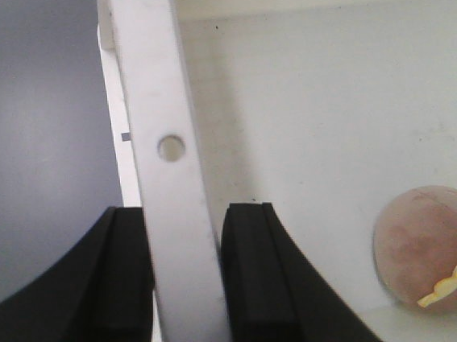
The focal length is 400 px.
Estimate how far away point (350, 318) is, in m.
0.068
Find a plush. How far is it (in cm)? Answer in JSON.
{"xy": [416, 246], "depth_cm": 25.5}
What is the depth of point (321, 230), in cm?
30.5
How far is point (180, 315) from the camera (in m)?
0.084
